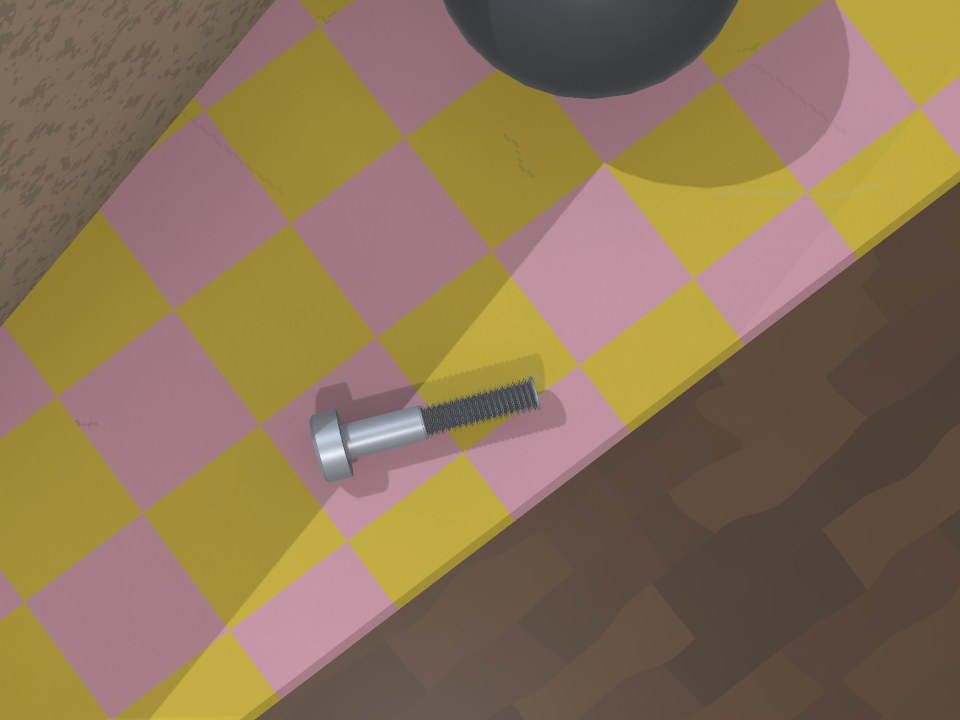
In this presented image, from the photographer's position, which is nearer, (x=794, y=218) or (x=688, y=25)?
(x=688, y=25)

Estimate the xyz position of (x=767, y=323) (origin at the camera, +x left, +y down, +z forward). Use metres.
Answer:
(-0.064, -0.008, 0.378)

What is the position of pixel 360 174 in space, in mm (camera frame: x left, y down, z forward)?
(27, -42, 379)

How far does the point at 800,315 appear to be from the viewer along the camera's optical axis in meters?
1.017

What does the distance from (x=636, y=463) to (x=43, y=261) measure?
67.2 cm

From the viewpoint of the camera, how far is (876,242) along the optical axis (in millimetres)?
380

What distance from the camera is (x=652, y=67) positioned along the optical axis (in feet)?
1.112

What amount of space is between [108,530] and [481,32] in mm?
136

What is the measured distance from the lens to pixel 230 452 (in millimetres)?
374

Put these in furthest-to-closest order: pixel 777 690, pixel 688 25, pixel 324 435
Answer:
pixel 777 690 > pixel 324 435 > pixel 688 25

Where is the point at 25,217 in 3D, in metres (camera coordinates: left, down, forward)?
(0.092, -0.029, 0.341)

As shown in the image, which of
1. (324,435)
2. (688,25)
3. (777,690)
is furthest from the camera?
(777,690)

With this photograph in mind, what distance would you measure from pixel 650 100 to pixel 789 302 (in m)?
0.055

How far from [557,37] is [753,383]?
70.5cm

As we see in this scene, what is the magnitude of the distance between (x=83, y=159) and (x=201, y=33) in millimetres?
37

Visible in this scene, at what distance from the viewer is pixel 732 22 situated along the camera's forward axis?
0.382 m

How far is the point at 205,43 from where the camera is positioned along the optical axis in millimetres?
362

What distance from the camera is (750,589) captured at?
1.003 meters

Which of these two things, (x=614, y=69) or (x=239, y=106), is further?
(x=239, y=106)

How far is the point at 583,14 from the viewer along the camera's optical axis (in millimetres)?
324

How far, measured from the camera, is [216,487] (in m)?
0.373

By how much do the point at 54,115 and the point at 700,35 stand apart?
12.7cm

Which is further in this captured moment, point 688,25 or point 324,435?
point 324,435
